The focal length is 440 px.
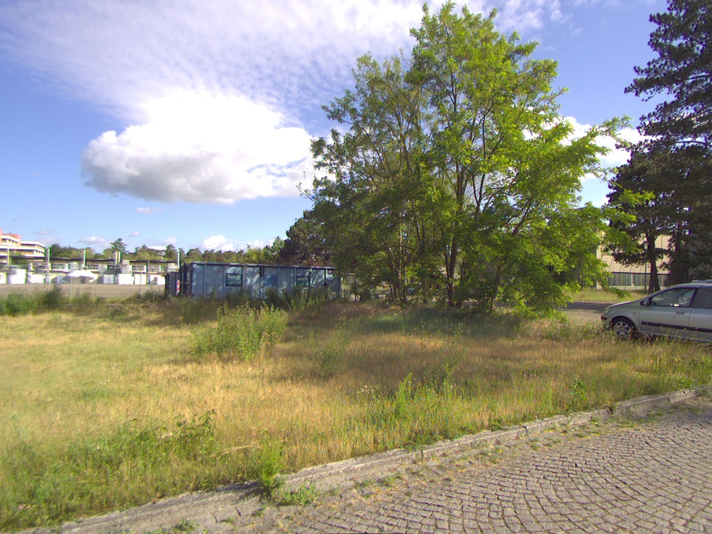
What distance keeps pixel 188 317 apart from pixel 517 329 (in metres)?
9.06

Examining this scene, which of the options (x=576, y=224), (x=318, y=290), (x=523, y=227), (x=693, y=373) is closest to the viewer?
(x=693, y=373)

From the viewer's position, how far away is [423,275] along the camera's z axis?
14.0 meters

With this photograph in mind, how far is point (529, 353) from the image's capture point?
8500 mm

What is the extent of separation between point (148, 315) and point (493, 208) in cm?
1085

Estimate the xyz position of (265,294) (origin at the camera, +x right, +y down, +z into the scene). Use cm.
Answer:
(-348, 101, 1699)

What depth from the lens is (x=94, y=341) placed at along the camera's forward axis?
9398mm

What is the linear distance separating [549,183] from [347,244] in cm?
705

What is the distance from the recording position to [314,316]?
43.8 feet

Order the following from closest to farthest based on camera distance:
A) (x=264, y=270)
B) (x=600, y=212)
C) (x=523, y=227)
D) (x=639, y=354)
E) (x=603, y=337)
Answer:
(x=639, y=354), (x=603, y=337), (x=600, y=212), (x=523, y=227), (x=264, y=270)

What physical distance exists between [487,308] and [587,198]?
4530 mm

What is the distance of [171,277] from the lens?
23331mm

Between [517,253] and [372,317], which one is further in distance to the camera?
[372,317]

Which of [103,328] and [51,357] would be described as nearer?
[51,357]

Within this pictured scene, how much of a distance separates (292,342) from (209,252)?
35.7 feet

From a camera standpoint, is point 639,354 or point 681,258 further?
point 681,258

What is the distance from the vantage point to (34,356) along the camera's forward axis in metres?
7.92

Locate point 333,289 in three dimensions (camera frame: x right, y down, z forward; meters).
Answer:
(-1.02, 1.00, 20.12)

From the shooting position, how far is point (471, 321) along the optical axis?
1174cm

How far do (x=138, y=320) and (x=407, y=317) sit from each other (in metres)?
7.73

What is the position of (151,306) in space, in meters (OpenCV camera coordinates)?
(-6.58, 1.21, 14.31)

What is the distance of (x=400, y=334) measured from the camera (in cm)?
1035

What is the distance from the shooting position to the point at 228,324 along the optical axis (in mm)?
8130
